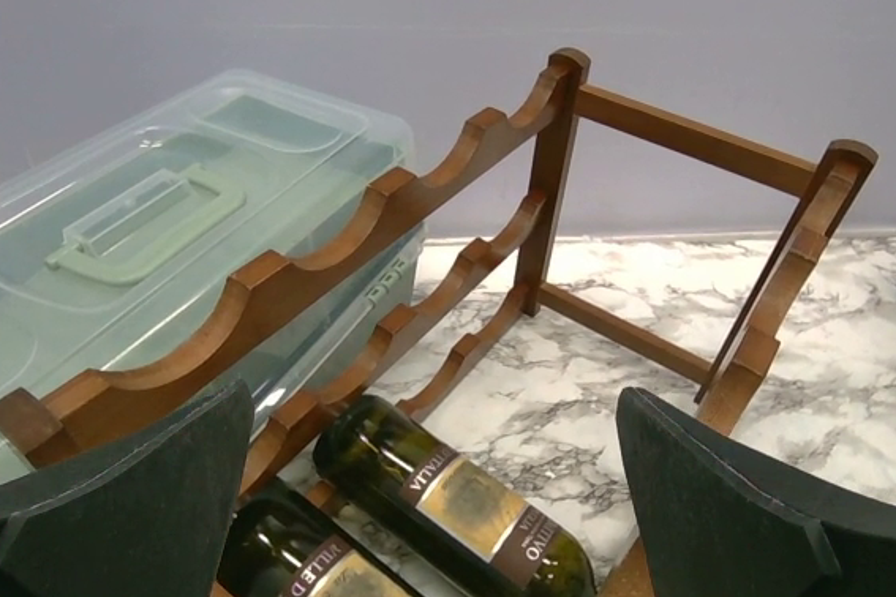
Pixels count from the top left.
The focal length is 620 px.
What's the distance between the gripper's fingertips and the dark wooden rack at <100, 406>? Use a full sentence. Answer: The dark wooden rack at <100, 406> is located 15.8 cm from the end effector's fingertips.
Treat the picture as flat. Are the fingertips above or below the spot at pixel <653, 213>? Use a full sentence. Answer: In the picture, the fingertips are below the spot at pixel <653, 213>.
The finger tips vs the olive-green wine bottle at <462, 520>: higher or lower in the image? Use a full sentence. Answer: In the image, the finger tips appear higher than the olive-green wine bottle at <462, 520>.
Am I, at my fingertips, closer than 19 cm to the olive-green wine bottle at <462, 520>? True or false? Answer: false
